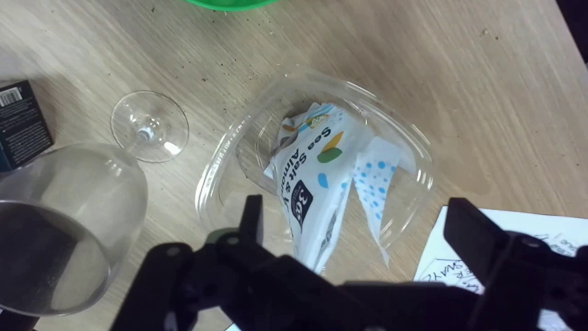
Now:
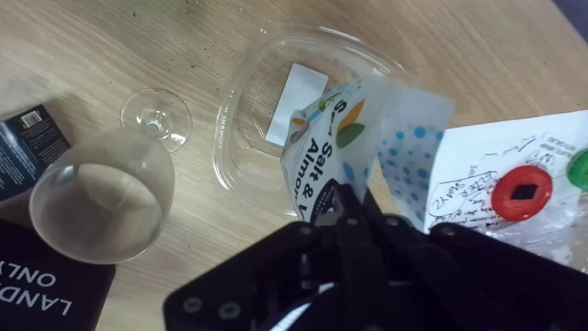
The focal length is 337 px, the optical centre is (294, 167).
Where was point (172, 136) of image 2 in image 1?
[165, 146]
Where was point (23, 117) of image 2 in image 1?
[0, 93]
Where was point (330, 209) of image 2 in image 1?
moved
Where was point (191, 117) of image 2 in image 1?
[189, 131]
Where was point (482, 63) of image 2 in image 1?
[513, 149]
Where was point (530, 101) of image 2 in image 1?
[552, 199]
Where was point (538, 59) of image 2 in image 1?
[572, 158]
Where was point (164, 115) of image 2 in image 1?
[158, 124]
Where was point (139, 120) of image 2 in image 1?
[133, 120]
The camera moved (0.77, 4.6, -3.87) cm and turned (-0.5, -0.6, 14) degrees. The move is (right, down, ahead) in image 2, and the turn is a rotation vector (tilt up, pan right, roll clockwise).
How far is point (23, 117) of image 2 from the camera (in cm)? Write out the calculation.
Same point in image 1: (0, 93)
Lens distortion: small
Corrected for the turn = (0, 93) rotated by (0.5, 0.6, -14) degrees = (-4, 163)
Shift in y = 163 - 117 = 46 px
Pixels from centre = 163 - 167 = -4 px
Depth = (focal length * move down - pixels from centre * move ahead) / shift = (337 * 4.6 - (-4) * (-3.87)) / 46 = (1550.2 - 15.48) / 46 = 1534.72 / 46 = 33.4 cm
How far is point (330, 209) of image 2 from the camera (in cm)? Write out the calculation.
Same point in image 1: it moved, so can't triangulate
Estimated depth ~ 17.8 cm
